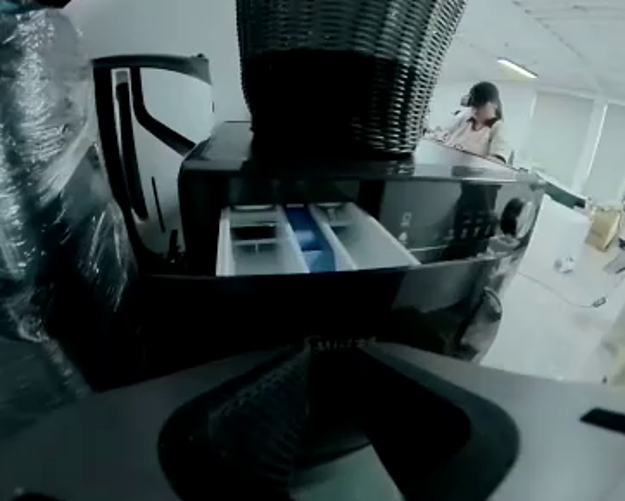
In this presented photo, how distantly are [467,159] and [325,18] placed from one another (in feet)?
1.186

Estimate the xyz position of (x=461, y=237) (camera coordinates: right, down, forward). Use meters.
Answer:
(0.213, -0.014, 0.339)

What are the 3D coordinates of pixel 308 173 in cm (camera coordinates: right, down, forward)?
(-0.5, -7.6, 25.0)

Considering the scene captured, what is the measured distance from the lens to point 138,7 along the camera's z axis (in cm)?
88.3

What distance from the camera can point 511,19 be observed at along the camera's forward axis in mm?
2086

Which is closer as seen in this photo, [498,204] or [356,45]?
[356,45]

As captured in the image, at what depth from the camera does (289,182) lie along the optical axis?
242 millimetres

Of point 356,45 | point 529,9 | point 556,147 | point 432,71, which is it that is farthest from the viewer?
point 556,147

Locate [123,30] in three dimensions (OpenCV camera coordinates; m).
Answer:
(-1.050, -1.130, 0.925)

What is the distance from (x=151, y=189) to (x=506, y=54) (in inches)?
226.17

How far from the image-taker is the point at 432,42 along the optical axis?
0.965 feet

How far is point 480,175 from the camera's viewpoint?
1.041 ft

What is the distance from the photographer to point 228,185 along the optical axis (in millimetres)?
231

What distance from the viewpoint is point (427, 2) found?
243mm

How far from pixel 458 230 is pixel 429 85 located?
24.5 cm

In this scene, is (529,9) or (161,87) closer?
(161,87)

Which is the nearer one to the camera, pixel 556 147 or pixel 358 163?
pixel 358 163

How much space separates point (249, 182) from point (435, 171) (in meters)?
0.230

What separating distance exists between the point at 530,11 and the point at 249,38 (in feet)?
13.213

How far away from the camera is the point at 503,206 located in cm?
34.1

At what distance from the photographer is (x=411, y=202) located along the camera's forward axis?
0.283 m

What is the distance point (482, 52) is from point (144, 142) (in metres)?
5.509

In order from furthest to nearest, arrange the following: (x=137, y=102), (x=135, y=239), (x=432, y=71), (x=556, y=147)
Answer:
(x=556, y=147), (x=135, y=239), (x=137, y=102), (x=432, y=71)
